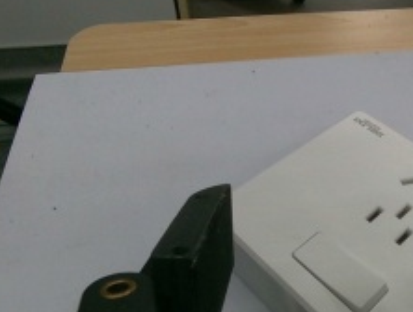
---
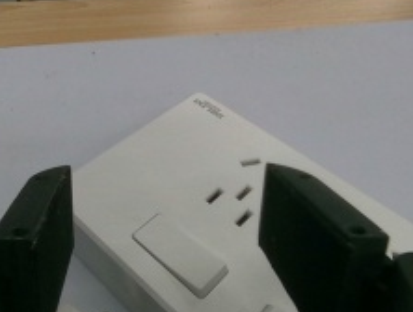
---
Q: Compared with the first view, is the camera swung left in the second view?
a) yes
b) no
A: b) no
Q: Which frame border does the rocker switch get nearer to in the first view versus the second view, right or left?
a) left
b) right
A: b) right
